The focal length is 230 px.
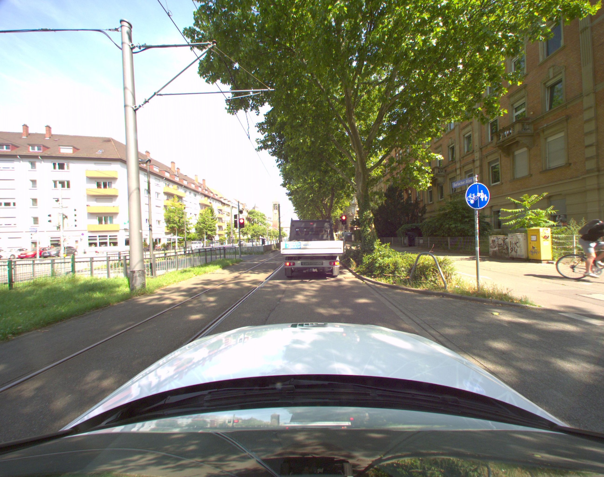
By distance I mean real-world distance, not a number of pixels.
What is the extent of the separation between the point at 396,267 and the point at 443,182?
74.5ft

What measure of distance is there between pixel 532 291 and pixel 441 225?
37.7 feet

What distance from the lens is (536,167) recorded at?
15.1 meters

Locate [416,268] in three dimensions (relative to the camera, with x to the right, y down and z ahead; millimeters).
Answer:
(3373, 939, 6880)

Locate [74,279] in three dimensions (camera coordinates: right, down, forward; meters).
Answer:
(-8.41, 1.51, 8.22)

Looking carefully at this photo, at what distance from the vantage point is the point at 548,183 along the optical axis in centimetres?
1426

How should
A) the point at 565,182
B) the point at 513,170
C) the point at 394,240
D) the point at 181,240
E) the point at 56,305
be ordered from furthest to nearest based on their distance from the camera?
the point at 181,240 → the point at 394,240 → the point at 513,170 → the point at 565,182 → the point at 56,305

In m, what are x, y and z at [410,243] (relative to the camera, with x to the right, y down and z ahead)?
(10.66, 0.67, 23.00)

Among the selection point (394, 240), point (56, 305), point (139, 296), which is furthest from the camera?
point (394, 240)

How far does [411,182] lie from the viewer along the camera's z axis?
13.2m

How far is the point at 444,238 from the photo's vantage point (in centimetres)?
1784

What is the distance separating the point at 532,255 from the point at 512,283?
438cm

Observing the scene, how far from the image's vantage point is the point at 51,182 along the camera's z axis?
3569cm

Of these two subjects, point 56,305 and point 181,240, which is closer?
point 56,305

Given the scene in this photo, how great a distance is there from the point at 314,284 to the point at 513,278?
235 inches

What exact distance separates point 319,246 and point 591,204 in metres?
15.5

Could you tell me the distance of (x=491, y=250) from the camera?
11016 millimetres

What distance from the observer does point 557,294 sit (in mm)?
4978

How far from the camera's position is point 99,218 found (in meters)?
39.5

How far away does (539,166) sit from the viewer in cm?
1486

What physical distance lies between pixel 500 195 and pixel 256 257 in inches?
781

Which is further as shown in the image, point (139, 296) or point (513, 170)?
point (513, 170)

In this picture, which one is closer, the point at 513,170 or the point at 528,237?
the point at 528,237
